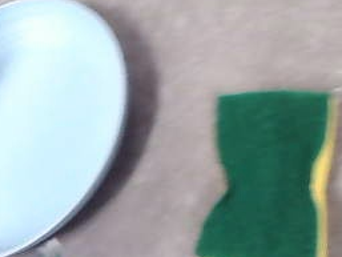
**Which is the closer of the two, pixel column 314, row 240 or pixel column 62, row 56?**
pixel column 314, row 240

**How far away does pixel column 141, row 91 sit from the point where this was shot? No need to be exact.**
42 cm

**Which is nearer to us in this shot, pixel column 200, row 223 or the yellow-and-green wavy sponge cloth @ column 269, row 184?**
the yellow-and-green wavy sponge cloth @ column 269, row 184

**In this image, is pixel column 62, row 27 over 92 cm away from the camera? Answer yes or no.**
no

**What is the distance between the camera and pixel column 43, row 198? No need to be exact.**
41 cm

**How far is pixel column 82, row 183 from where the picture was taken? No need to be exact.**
40 cm

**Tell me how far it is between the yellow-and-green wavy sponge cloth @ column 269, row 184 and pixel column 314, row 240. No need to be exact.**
4 cm

